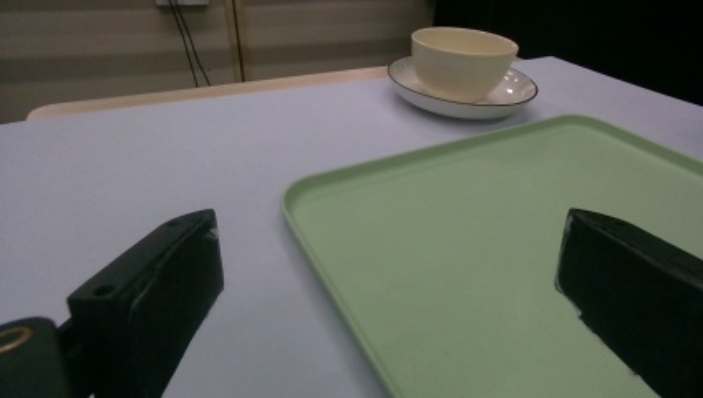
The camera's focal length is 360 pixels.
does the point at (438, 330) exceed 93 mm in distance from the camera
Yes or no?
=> Yes.
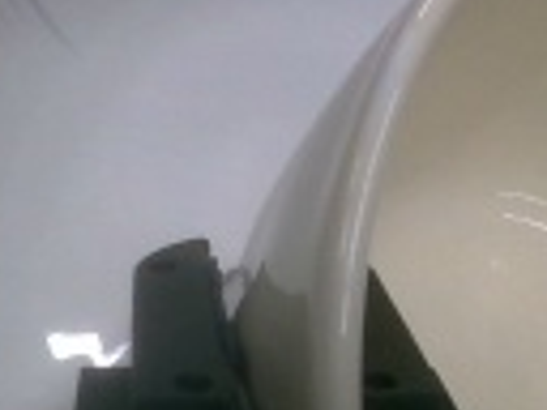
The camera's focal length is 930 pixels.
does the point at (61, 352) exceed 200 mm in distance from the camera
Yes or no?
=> No.
